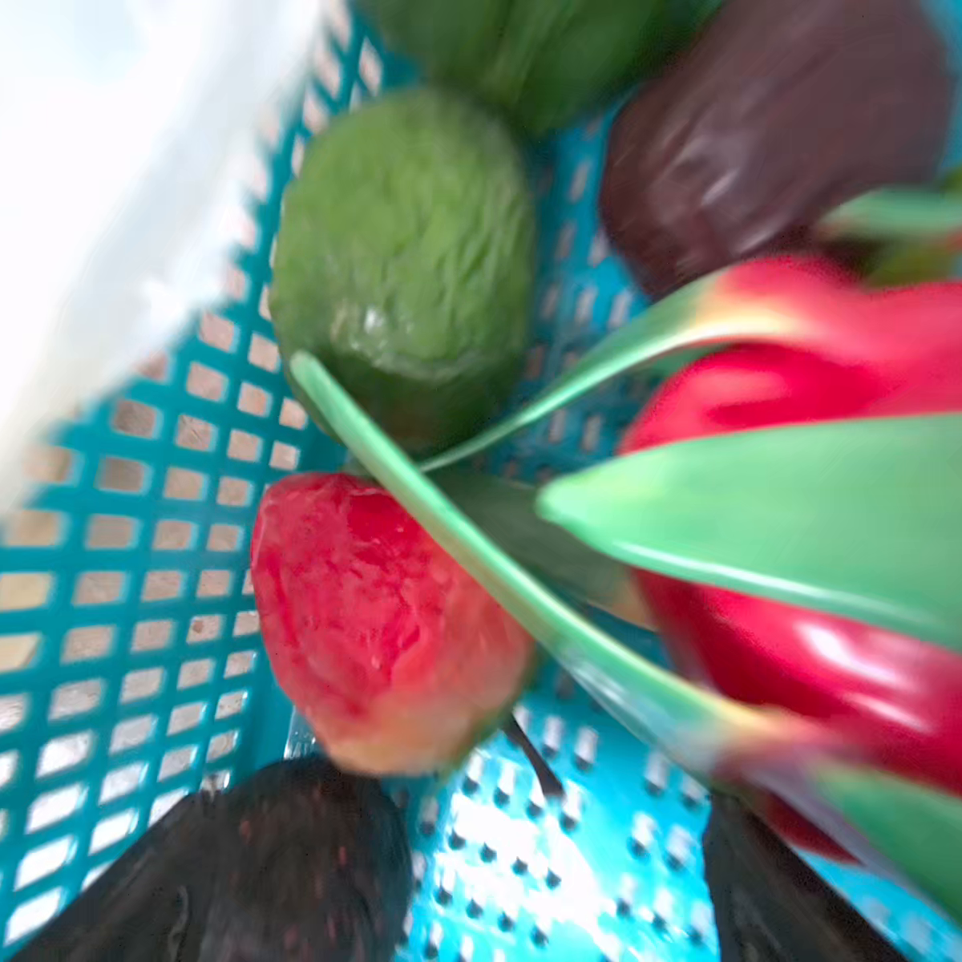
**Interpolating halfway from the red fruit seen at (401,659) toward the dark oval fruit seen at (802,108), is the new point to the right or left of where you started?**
Right

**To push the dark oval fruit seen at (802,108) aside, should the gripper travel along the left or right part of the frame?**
Right

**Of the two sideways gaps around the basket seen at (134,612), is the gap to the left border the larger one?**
No

